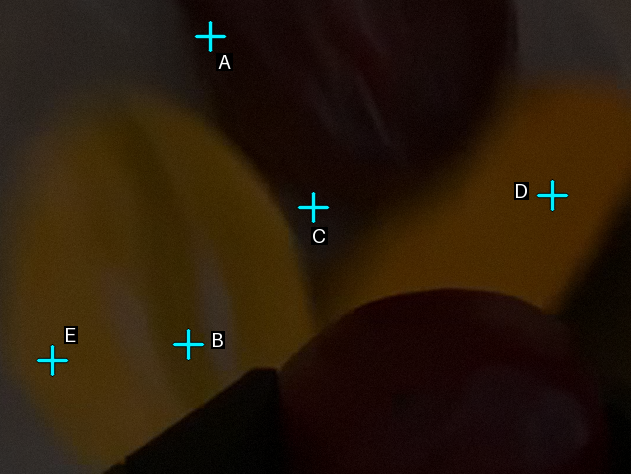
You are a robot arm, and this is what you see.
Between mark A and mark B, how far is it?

6.9 cm

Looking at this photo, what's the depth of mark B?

17.5 cm

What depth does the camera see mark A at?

17.1 cm

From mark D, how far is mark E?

12.5 cm

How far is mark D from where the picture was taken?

18.8 cm

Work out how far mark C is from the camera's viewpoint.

18.0 cm

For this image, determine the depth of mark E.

17.3 cm

